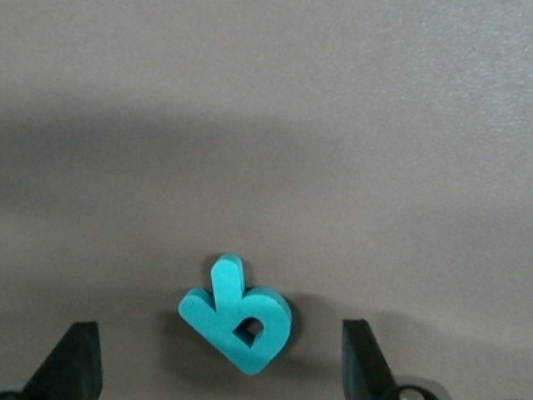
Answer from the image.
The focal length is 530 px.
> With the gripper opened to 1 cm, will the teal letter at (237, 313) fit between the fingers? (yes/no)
no
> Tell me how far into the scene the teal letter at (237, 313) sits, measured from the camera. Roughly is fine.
17 cm
